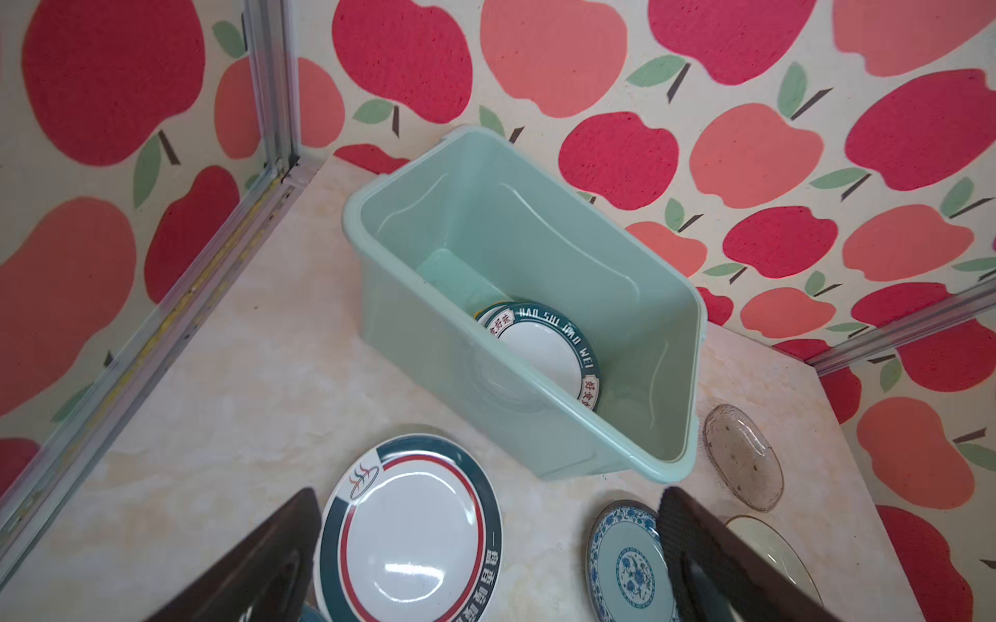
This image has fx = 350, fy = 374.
Is the mint plastic bin at column 468, row 231 narrow enough to be grasped by fingers that can open only to 0.2 m?

nope

What depth direction, closer to the camera or farther from it, takes the mint plastic bin at column 468, row 231 to the white green-rimmed plate at column 410, row 540?

closer

Down or up in the picture: which way must the mint plastic bin at column 468, row 231 go to end up at the white green-rimmed plate at column 410, row 540?

down

